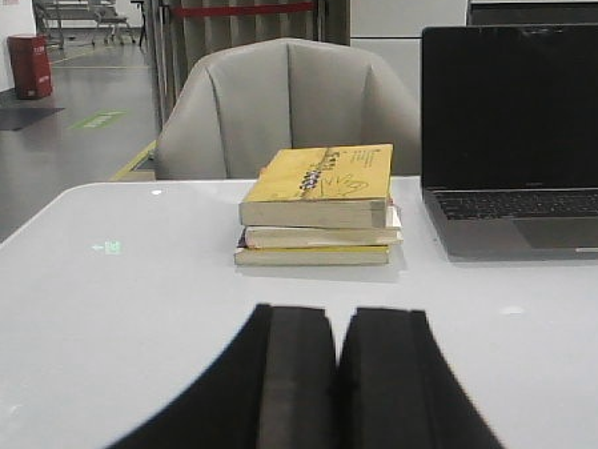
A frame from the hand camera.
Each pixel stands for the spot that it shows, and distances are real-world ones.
Input: Give me the direct distance from the point at (489, 329) to the point at (263, 435). A rough figure will do. Say it as you would aloud.
Output: four hundred sixty-eight millimetres
Input: what's the gap in depth from the point at (489, 329) to the point at (320, 132)
A rough figure will do. Say it as you would aloud.
Output: six hundred eighty-seven millimetres
Input: I want the one farther from the camera, the point at (263, 435) or the point at (486, 209).
Output: the point at (486, 209)
